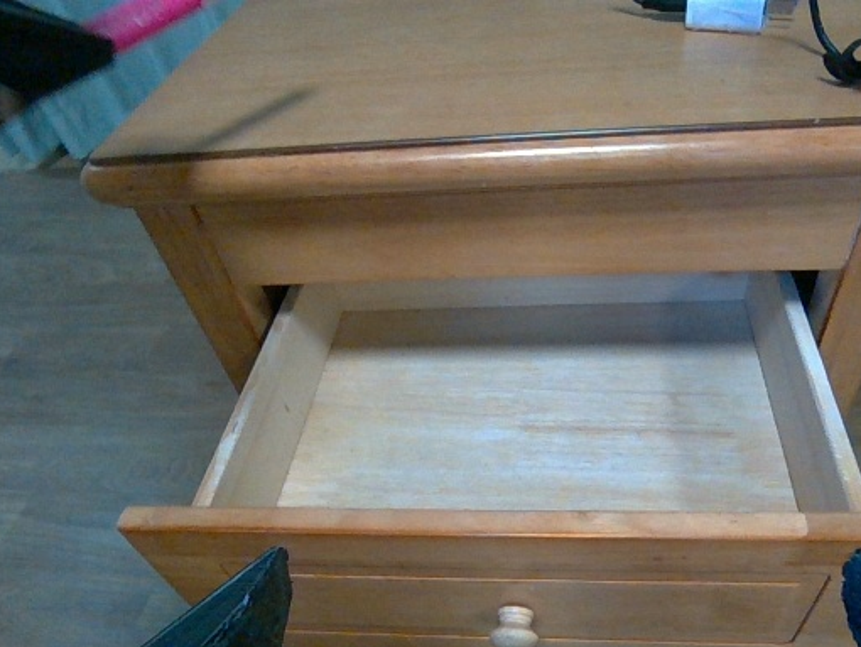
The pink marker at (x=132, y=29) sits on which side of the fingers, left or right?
Left.
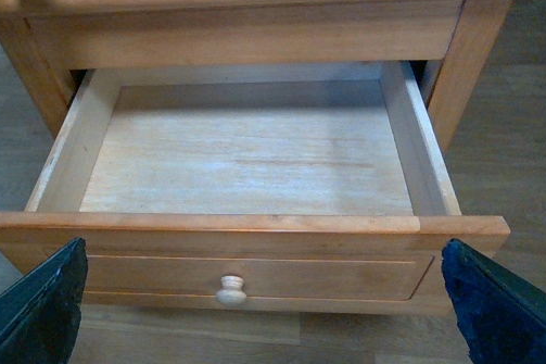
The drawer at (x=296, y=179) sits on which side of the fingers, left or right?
Right.
